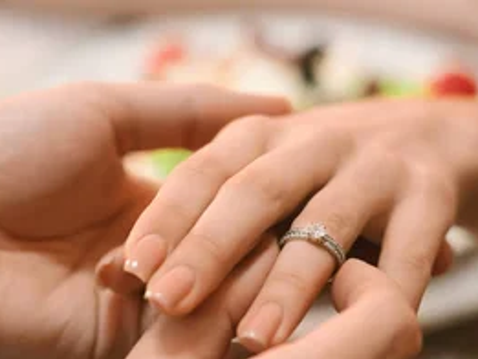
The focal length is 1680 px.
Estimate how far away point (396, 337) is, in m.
0.440
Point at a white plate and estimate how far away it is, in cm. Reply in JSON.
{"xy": [380, 57], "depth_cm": 84.5}
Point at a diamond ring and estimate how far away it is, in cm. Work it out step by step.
Position in the image: (315, 239)
Endpoints: (288, 231), (345, 251)
Size in pixels = √((345 − 288)² + (251 − 231)²) = 60 px
Physical size ≈ 1.8 cm
Distance = focal length × physical size / size in pixels = 1680 × 1.8 / 60 = 50.4 cm
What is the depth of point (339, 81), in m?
0.766
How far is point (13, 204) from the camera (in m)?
0.553
